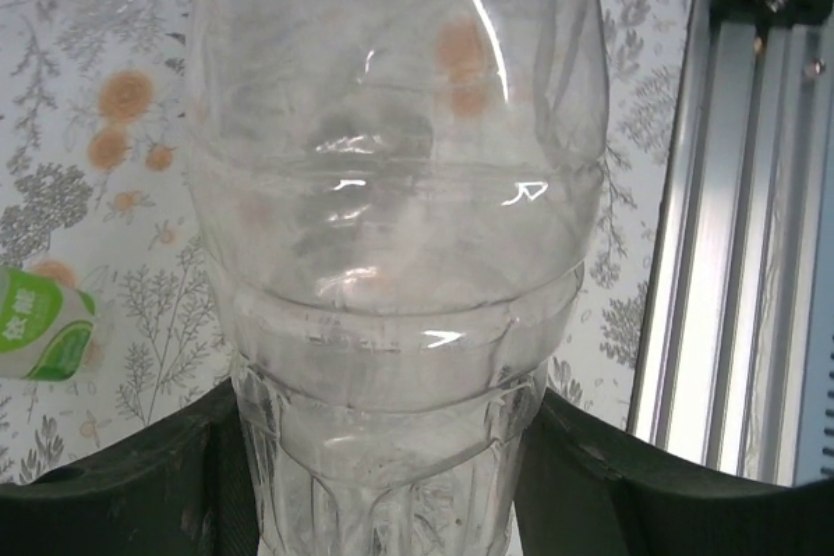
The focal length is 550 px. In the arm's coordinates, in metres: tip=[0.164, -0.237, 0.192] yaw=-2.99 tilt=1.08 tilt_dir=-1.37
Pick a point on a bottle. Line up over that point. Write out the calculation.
Bottle: at (11, 323)
Where the gripper would land: (419, 398)
Error right in the picture: about -0.196 m
Error up in the picture: about 0.033 m
Picture right, in the arm's axes = (cos(yaw), sin(yaw)) = (cos(-2.99), sin(-2.99)) = (-0.989, -0.151)
Picture up, in the arm's axes = (-sin(yaw), cos(yaw)) = (0.151, -0.989)
Move = error right * picture right + error up * picture up = -0.196 * (-0.989, -0.151) + 0.033 * (0.151, -0.989) = (0.199, -0.003) m
New position = tip + move = (0.164, -0.237) + (0.199, -0.003) = (0.363, -0.240) m
Distance to move = sqrt(0.199^2 + (-0.003)^2) = 0.199 m
Lined up before moving (within 0.02 m)? 0.199 >= 0.02, so no
